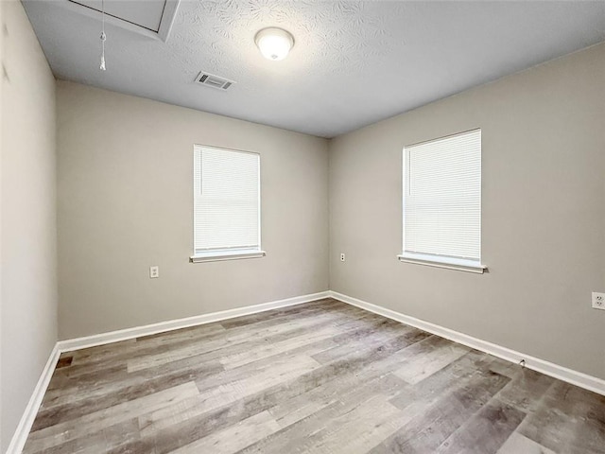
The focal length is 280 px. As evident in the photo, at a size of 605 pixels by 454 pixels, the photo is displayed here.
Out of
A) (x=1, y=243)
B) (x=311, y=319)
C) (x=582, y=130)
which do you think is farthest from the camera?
(x=311, y=319)

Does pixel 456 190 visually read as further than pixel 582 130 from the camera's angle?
Yes

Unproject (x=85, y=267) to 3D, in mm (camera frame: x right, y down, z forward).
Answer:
(-2079, 385, 2672)

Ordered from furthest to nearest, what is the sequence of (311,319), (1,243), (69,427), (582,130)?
(311,319), (582,130), (69,427), (1,243)

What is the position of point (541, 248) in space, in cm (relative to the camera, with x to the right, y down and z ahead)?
(195, 17, 228)

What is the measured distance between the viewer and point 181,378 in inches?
85.3

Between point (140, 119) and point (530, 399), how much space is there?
412 cm

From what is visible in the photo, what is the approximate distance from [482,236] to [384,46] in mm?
1894

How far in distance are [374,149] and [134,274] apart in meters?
3.20

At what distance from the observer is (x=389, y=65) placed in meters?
2.30

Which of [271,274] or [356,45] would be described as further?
[271,274]

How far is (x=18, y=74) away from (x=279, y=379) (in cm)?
259

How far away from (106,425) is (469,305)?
304 centimetres

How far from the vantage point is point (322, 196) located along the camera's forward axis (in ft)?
14.3

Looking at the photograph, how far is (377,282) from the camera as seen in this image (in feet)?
12.1

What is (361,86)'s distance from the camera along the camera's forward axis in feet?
8.74

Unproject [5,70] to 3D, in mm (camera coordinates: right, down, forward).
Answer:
(-1526, -803, 1432)

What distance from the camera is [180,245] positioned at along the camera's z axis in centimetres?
316

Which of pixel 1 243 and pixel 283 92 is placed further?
pixel 283 92

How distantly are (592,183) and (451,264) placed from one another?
123 cm

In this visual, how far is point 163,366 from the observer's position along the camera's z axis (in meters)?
2.35

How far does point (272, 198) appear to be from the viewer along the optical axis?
3.86 m

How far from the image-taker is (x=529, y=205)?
233 cm
